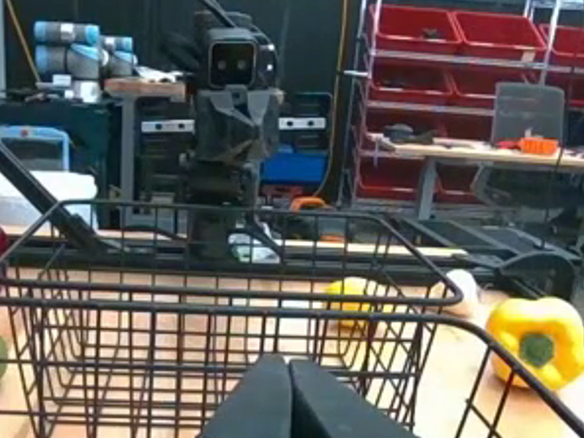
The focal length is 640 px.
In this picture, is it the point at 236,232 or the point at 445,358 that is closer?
the point at 445,358

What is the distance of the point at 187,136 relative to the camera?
600 mm

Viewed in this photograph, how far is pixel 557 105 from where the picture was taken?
375.8 centimetres

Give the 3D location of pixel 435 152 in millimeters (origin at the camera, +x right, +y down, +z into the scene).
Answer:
(720, -333, 3392)

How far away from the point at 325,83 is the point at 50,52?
1.832 metres

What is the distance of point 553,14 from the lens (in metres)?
4.334

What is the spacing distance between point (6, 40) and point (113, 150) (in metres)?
1.573

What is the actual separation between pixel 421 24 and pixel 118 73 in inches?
79.35

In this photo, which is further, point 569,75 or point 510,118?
point 569,75

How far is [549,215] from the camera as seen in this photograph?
12.661 ft

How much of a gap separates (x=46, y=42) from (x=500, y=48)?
2728mm

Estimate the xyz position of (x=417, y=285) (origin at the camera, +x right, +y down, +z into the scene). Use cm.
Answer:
(14.9, 8.2, 78.4)

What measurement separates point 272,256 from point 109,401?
0.381 m

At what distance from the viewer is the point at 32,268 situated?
71.8cm

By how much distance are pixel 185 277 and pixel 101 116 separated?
87.57 inches

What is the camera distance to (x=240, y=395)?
86 mm

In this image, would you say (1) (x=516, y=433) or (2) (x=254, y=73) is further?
(2) (x=254, y=73)

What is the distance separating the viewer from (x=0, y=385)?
0.456 metres

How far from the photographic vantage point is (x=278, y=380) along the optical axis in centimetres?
9.3

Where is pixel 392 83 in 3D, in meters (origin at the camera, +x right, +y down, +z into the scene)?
(0.611, -0.839, 4.171)

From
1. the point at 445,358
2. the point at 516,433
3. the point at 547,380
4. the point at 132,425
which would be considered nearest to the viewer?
the point at 132,425

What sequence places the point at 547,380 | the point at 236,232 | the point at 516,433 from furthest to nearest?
1. the point at 236,232
2. the point at 547,380
3. the point at 516,433

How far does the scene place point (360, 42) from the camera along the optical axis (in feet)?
13.636
